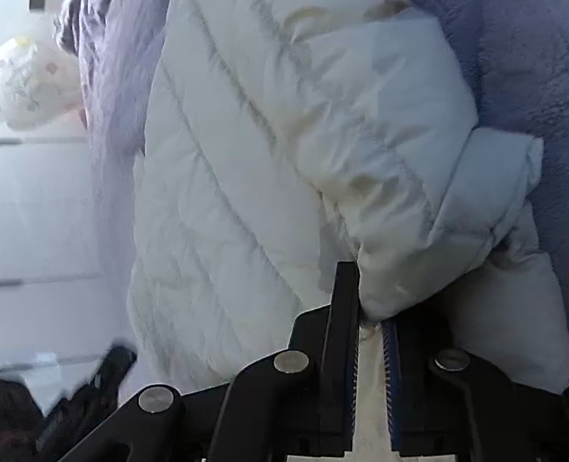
<question>Estimate how far from the lens the spot at pixel column 486, row 234 is. Roughly is fine.</question>
<answer>The distance from the camera to the spot at pixel column 486, row 234 comes out to 8 centimeters.</answer>
<question>Quick check: how far is the spot at pixel column 538, row 315 from the spot at pixel column 335, row 133? Roughly is fine.</question>
<answer>Between the spot at pixel column 538, row 315 and the spot at pixel column 335, row 133, the distance is 6 centimeters.</answer>
<question>Compare the spot at pixel column 289, row 253 with the spot at pixel column 35, row 91: which one is closer to the camera?</question>
<answer>Of the spot at pixel column 289, row 253 and the spot at pixel column 35, row 91, the shallower in depth is the spot at pixel column 289, row 253.</answer>
